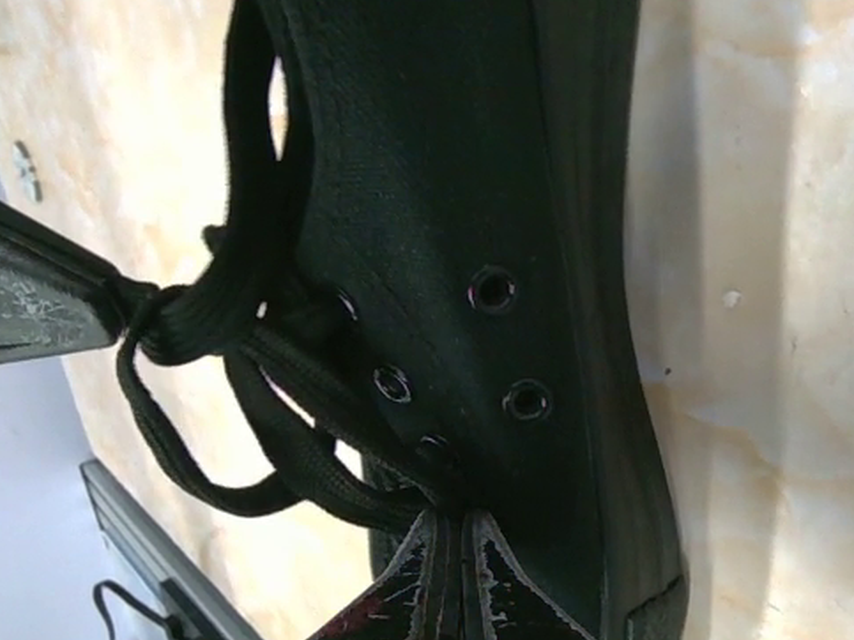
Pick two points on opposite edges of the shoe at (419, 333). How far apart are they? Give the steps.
Real span ~ 9.2 cm
Opposite edges: (126, 333), (628, 333)
Span in pixels = 628 - 126 = 502 px
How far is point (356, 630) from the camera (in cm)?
8.6
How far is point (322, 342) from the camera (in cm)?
13.5
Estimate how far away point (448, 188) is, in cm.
11.5
